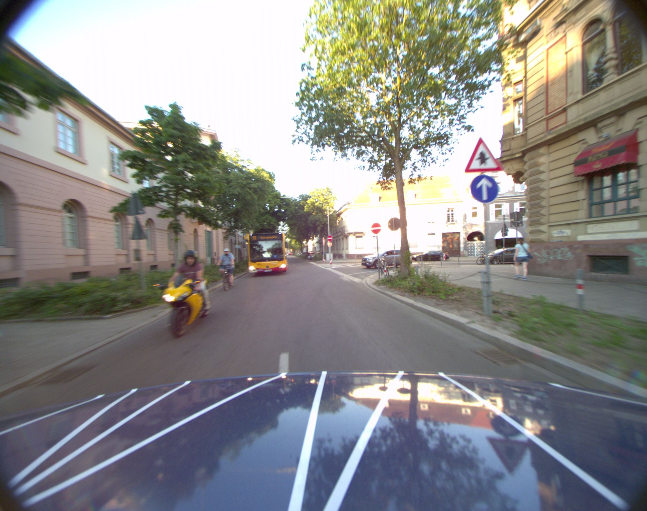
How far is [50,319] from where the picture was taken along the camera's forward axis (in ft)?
18.9

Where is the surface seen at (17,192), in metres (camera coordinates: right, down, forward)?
(-11.97, -2.53, 8.84)

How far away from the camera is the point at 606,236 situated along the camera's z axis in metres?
6.94

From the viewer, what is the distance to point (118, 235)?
14.6 m

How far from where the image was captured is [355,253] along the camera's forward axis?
120ft

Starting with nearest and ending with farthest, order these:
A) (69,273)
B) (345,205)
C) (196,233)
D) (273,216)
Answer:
(69,273)
(196,233)
(273,216)
(345,205)

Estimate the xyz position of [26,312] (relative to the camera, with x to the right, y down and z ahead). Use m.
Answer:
(-7.96, 1.45, 6.06)

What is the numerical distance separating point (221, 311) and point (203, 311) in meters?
1.60

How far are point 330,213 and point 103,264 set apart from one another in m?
28.4

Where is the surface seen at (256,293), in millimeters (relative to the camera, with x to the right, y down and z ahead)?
(-2902, 1482, 9621)

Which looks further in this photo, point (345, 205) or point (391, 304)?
point (345, 205)

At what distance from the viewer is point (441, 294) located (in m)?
6.87

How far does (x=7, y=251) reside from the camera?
8713 mm

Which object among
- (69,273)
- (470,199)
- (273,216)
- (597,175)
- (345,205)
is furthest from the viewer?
(345,205)

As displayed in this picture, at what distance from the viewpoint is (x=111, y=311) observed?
6.06 m

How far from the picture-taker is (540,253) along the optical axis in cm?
863

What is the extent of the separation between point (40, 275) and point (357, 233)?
3233 cm

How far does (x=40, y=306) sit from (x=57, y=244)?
6.35 meters

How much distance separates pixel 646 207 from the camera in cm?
611

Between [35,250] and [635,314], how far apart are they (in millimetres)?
18922

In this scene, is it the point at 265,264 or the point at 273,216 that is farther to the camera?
the point at 273,216

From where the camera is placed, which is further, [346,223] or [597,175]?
[346,223]

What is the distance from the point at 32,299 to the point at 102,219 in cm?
899
